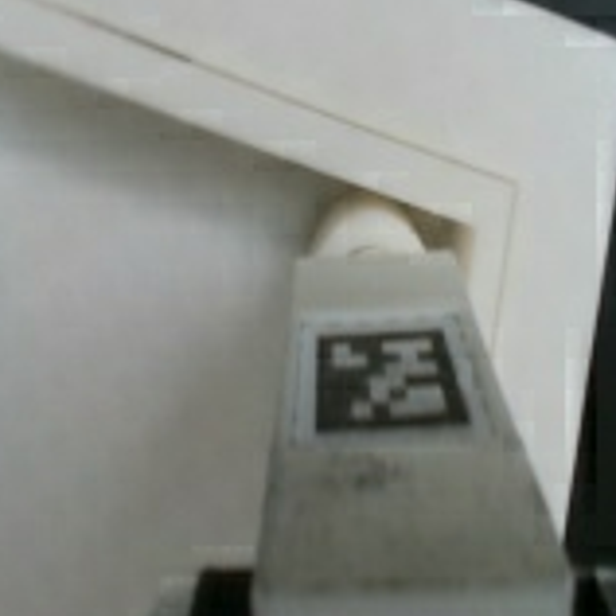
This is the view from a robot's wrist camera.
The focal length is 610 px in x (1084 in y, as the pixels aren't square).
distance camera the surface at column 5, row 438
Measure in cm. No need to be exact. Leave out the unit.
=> 16
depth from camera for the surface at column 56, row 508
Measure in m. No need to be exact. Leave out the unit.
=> 0.17
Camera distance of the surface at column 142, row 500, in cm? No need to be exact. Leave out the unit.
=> 16
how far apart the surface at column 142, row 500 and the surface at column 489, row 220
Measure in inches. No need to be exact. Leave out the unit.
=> 4
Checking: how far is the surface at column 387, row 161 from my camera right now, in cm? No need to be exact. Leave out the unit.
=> 12
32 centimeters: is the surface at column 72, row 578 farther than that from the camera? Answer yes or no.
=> No
